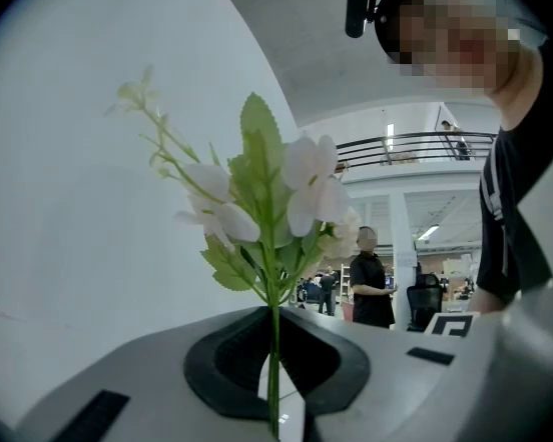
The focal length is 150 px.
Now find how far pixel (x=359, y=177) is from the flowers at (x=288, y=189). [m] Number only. 2.795
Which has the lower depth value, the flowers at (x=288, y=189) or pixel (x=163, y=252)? flowers at (x=288, y=189)
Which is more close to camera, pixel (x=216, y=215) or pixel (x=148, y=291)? pixel (x=216, y=215)
